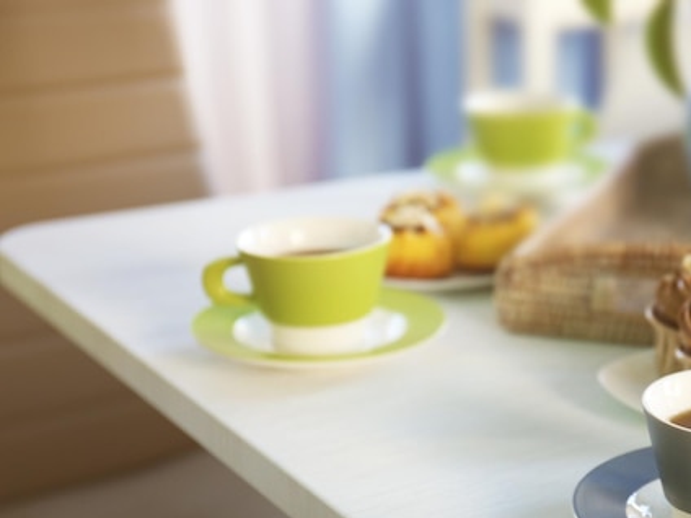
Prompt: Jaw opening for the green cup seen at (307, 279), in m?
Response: 0.078 m

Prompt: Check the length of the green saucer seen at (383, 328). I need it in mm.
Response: 145 mm or so.

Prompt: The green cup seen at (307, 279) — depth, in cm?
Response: The camera is 133.9 cm from the green cup seen at (307, 279).

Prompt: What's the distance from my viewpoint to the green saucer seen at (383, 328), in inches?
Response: 55.0 in from the camera.

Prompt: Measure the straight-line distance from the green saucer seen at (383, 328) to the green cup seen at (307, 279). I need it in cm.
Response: Around 7.6 cm, point to point.

